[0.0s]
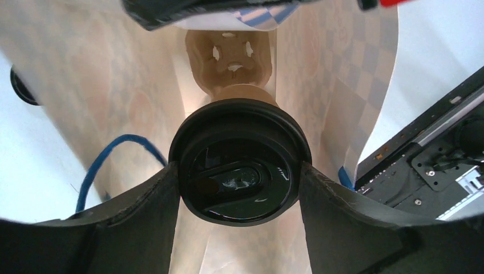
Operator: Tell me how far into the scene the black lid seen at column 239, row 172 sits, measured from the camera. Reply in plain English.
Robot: Maybe 0.140 m.
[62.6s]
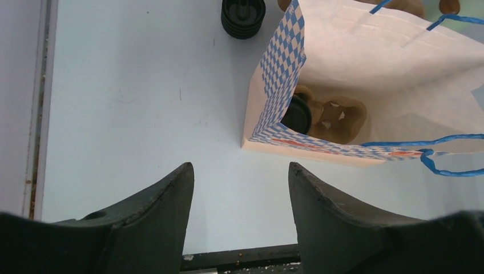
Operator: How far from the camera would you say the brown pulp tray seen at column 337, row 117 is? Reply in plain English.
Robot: Estimated at 0.525 m.
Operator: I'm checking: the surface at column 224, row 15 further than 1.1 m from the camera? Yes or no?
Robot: No.
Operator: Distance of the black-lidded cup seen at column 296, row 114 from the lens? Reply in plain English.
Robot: Depth: 0.409 m.
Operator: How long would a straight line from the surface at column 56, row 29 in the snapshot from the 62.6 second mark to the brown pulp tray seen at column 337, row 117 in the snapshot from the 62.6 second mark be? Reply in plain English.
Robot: Just about 0.608 m.
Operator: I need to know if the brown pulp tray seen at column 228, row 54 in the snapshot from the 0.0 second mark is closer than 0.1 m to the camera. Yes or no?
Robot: No.
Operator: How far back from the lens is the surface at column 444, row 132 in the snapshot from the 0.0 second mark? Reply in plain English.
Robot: The surface at column 444, row 132 in the snapshot from the 0.0 second mark sits about 0.399 m away.
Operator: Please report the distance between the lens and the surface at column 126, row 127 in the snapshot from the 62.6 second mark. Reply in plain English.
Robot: Depth: 0.479 m.
